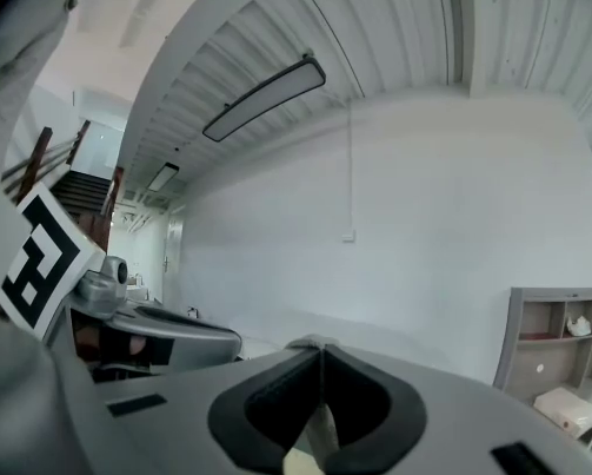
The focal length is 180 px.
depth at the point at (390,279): 95.6 centimetres.
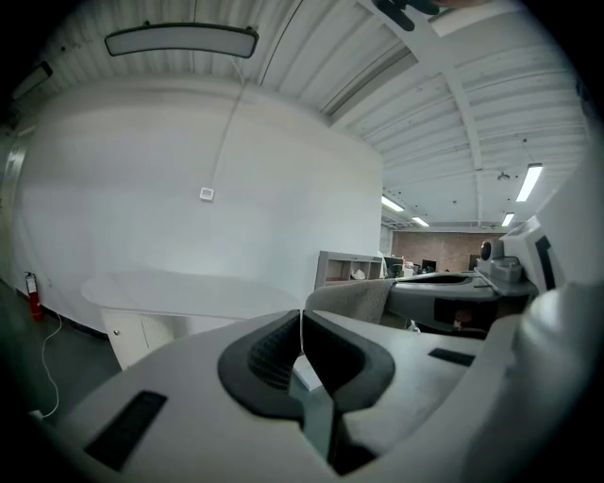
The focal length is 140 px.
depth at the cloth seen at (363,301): 12.2 centimetres.
